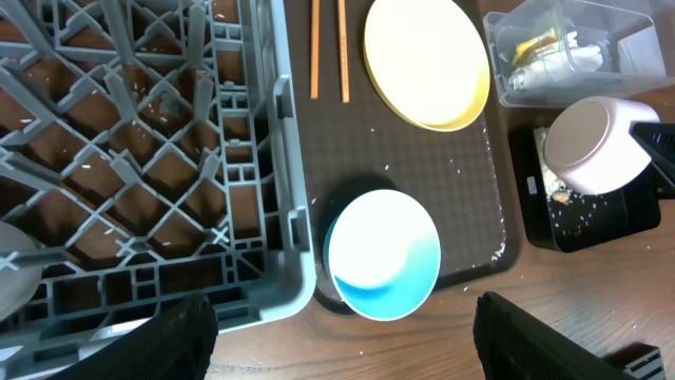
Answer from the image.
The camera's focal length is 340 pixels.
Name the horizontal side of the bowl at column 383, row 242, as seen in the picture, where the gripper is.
left

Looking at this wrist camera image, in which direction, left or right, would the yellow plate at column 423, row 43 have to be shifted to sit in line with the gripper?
left

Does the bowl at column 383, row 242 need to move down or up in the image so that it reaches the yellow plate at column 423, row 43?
up

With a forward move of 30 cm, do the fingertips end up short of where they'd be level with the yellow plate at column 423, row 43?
yes

